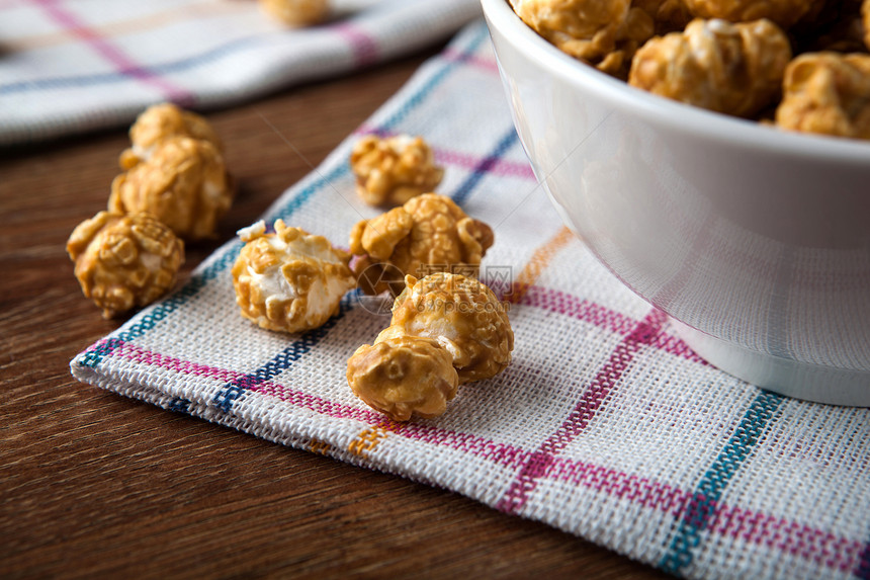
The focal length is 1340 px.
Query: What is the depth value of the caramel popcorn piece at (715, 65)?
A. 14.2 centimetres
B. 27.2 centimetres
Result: B
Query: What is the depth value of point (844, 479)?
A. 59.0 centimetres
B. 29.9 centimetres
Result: B
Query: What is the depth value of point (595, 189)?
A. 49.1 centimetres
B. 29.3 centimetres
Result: B
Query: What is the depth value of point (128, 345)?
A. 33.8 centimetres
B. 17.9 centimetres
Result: A
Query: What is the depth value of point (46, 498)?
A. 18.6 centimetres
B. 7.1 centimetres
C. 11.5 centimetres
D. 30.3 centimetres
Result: D
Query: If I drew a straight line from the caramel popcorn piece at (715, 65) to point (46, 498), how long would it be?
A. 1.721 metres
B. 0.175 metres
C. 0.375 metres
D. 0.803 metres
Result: B
